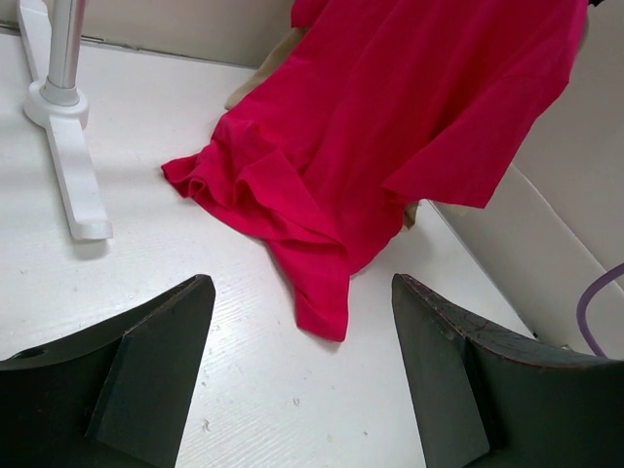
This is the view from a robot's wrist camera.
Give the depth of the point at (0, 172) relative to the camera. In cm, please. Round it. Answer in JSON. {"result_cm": 36}
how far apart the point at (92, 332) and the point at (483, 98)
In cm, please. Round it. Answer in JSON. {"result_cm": 41}
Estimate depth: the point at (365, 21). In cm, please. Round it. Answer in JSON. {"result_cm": 53}
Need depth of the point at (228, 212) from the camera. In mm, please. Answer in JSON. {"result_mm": 468}
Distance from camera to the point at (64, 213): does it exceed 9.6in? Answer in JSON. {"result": true}
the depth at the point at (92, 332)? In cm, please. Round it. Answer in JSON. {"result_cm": 9}
